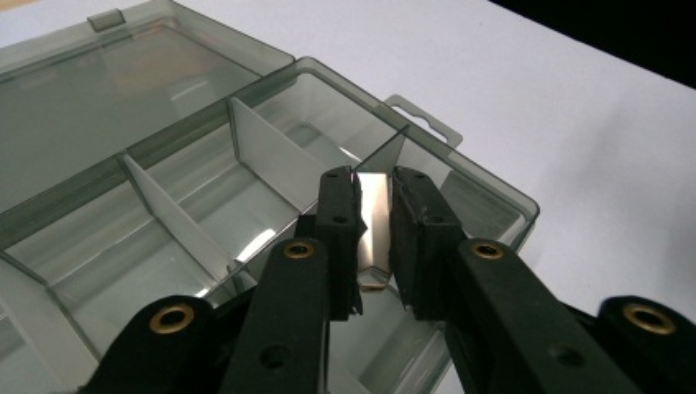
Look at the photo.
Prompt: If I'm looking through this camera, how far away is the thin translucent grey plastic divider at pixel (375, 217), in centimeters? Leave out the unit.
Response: 9.8

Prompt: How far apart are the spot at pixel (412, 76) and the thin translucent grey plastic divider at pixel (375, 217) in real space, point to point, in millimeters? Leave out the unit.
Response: 183

